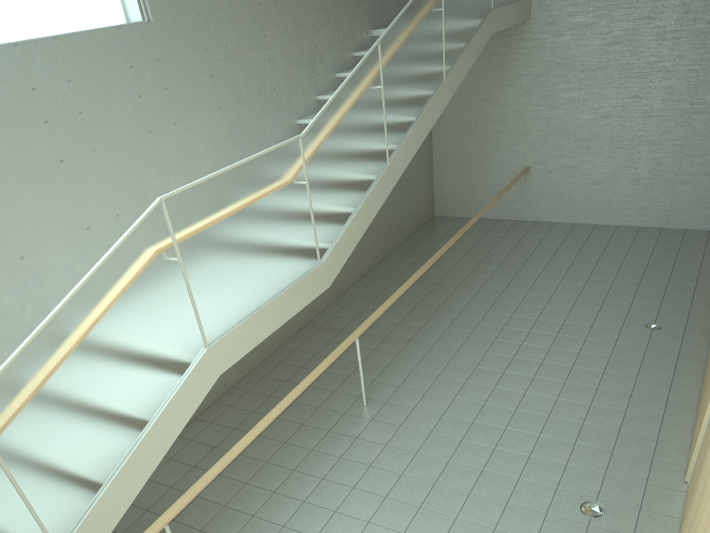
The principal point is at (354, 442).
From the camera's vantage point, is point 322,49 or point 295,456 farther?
point 322,49

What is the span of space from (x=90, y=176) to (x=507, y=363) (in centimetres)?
443

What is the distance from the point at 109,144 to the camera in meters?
4.82

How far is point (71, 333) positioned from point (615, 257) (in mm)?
7731

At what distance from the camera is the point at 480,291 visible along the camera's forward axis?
8082 mm

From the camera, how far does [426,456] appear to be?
547 cm

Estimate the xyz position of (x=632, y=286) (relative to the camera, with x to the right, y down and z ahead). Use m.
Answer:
(3.61, -2.03, 7.66)

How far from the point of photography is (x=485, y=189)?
33.0 feet

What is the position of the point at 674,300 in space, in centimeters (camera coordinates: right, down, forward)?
(393, -175, 724)

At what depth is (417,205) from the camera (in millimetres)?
10069

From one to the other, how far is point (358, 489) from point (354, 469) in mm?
277

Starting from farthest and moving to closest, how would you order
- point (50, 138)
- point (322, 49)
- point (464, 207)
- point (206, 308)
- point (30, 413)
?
point (464, 207), point (322, 49), point (50, 138), point (206, 308), point (30, 413)

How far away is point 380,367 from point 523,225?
15.8 ft

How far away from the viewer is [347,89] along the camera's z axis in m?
4.91

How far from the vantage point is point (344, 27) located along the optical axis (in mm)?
7208

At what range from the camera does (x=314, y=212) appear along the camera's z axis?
4878mm

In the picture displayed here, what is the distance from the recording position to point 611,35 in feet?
26.3

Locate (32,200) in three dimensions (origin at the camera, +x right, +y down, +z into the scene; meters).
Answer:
(-2.39, -1.80, 4.38)

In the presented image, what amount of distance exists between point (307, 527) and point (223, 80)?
14.4 feet

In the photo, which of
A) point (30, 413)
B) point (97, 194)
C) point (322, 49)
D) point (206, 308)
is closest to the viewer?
point (30, 413)

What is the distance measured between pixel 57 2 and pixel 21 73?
2.12 ft

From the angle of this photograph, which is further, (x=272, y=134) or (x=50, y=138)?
(x=272, y=134)
